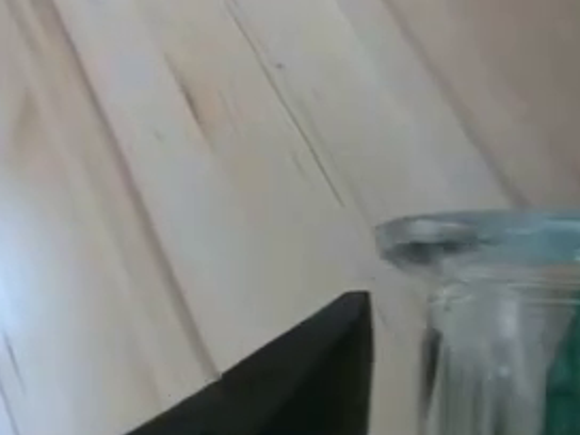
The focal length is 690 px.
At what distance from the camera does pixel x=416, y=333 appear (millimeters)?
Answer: 126
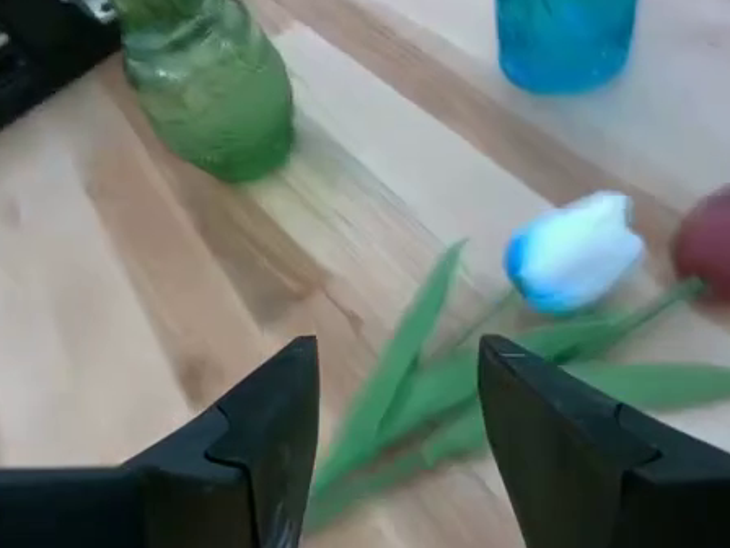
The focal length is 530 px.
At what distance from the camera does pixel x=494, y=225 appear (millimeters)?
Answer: 229
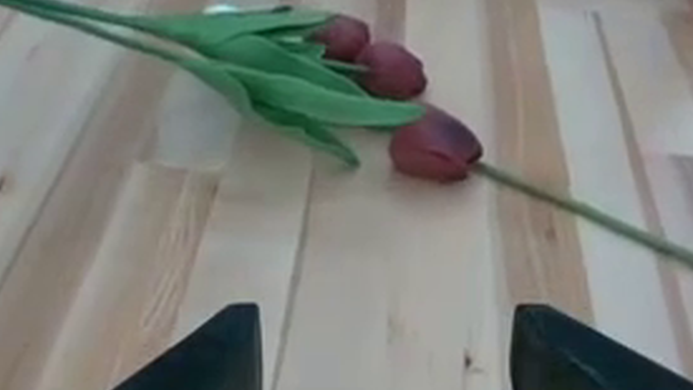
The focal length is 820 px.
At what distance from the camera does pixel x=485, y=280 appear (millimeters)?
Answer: 374
